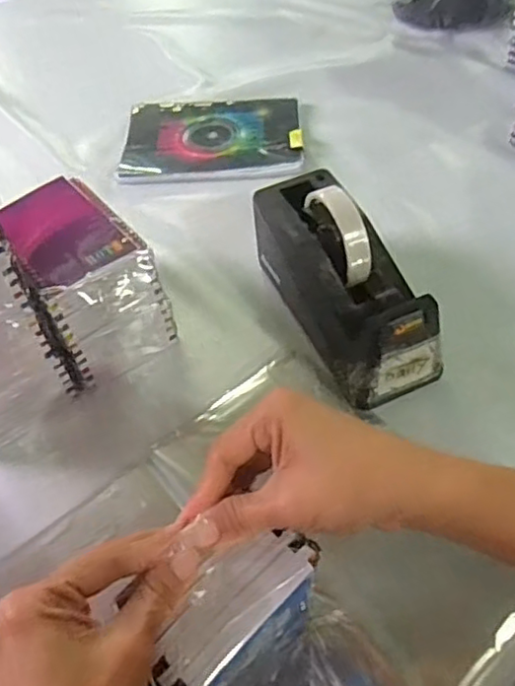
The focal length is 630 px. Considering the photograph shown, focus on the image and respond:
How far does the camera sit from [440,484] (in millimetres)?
291

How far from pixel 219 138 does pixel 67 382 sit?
0.383 metres

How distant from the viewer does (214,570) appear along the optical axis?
1.006 feet

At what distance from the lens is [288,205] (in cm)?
54.7

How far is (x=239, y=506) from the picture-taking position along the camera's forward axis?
12.08 inches

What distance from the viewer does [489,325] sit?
0.550 metres

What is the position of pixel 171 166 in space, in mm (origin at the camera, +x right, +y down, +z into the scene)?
(-102, -210, 735)

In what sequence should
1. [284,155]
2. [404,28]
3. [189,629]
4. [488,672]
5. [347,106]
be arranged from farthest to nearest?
[404,28] → [347,106] → [284,155] → [488,672] → [189,629]

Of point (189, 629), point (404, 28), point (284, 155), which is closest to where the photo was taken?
point (189, 629)

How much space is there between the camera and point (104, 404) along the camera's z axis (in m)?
0.529

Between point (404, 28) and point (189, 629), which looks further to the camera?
point (404, 28)

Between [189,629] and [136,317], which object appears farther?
[136,317]

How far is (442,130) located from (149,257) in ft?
1.493

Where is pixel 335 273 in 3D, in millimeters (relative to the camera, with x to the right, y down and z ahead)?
(63, -56, 504)

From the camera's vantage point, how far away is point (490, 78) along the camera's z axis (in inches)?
31.96

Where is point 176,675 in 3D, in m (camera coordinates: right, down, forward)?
(-0.035, 0.144, 0.281)

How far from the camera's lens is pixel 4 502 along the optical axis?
18.90 inches

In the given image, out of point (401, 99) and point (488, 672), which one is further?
point (401, 99)

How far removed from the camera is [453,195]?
67.3cm

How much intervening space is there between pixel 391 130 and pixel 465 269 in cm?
27.1

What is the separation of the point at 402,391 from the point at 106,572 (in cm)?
29.5

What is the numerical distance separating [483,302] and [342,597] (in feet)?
0.960

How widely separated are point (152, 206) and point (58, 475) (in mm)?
331
